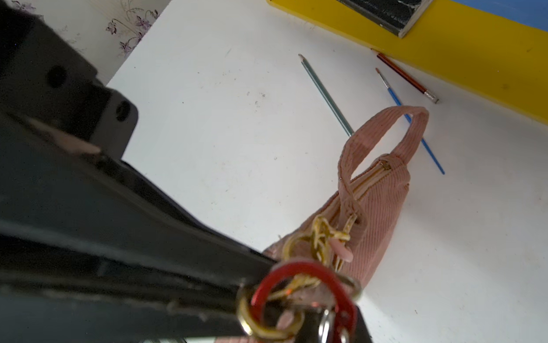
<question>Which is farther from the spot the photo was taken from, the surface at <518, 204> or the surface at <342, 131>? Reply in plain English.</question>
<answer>The surface at <342, 131> is farther.</answer>
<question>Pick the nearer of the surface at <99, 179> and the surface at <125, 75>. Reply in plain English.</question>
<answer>That's the surface at <99, 179>.</answer>
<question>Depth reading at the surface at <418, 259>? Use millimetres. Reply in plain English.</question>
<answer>Looks like 318 millimeters.</answer>
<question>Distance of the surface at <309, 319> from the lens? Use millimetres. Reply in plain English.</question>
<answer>The depth is 85 millimeters.</answer>
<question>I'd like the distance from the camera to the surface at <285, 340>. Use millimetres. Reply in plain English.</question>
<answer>Maybe 79 millimeters.</answer>
